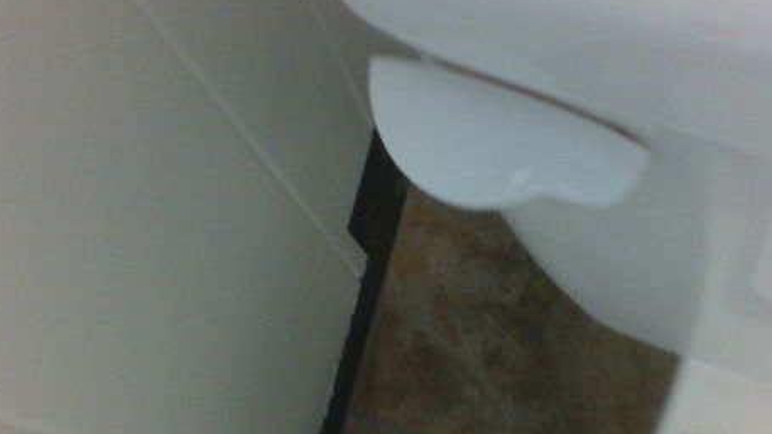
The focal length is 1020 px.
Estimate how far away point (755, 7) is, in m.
0.19
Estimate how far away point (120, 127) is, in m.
0.46
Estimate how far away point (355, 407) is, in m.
0.92
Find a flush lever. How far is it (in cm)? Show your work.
Pixel: (504, 142)
Opposite edges: (369, 107), (624, 197)
Span in the image = √((624 - 369)² + (197 - 107)²) = 270 px
Actual span ≈ 6.8 cm
Depth = focal length × actual span / span in the image = 1020 × 6.8 / 270 = 25.7 cm
